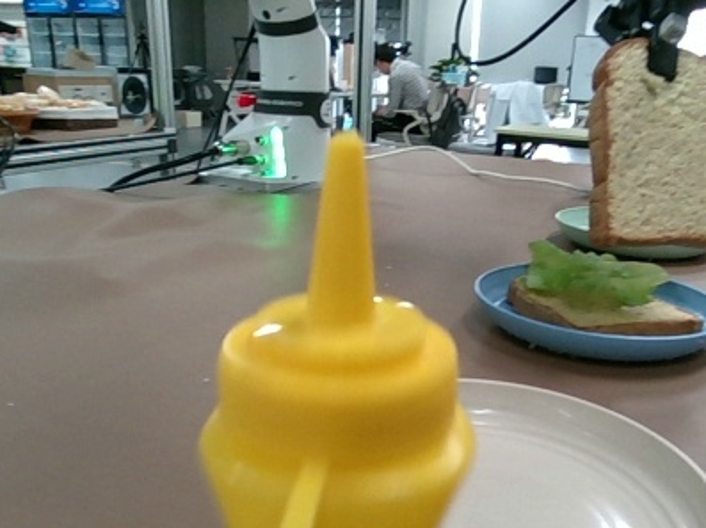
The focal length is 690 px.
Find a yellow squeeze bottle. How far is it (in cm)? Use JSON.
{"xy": [336, 438], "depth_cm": 9.1}
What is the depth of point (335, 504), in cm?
9.1
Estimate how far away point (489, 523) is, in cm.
30.0
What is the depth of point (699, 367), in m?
0.491
